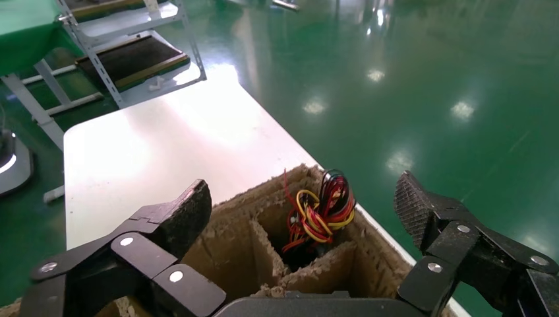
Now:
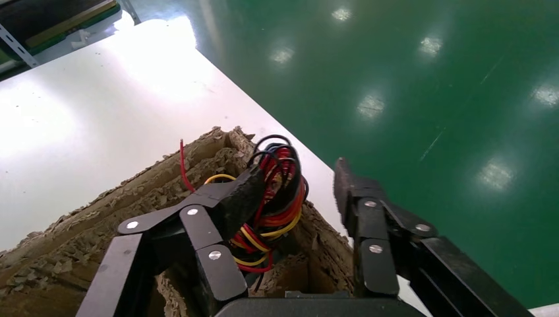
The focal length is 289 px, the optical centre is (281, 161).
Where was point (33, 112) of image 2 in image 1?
[129, 140]
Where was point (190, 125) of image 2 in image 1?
[251, 163]
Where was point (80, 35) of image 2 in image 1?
[157, 80]
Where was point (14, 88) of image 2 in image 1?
[116, 120]
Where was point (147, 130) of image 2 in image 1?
[216, 163]
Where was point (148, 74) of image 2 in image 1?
[219, 120]
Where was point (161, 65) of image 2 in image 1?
[230, 113]
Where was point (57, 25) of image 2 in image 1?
[139, 72]
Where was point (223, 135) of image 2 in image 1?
[307, 169]
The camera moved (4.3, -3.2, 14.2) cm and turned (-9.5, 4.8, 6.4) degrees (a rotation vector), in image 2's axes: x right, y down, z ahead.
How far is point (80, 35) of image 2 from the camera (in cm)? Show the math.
Match in image 1: (157, 80)
Lens distortion: small
Corrected for the turn = (157, 80) rotated by (9.5, -4.8, -6.4) degrees = (106, 38)
Shift in x = 106 − 80 = 26 px
Pixels from centre = 106 − 281 = -175 px
Depth = (focal length × move right − pixels from centre × move ahead) / shift = (289 × 4.3 − (-175) × 14.2) / 26 = (1242.7 − (-2485)) / 26 = 3727.7 / 26 = 143.4 cm
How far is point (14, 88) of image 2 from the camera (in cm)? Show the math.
Match in image 1: (116, 120)
Lens distortion: small
Corrected for the turn = (116, 120) rotated by (9.5, -4.8, -6.4) degrees = (69, 88)
Shift in x = 69 − 14 = 55 px
Pixels from centre = 69 − 281 = -212 px
Depth = (focal length × move right − pixels from centre × move ahead) / shift = (289 × 4.3 − (-212) × 14.2) / 55 = (1242.7 − (-3010.4)) / 55 = 4253.1 / 55 = 77.3 cm
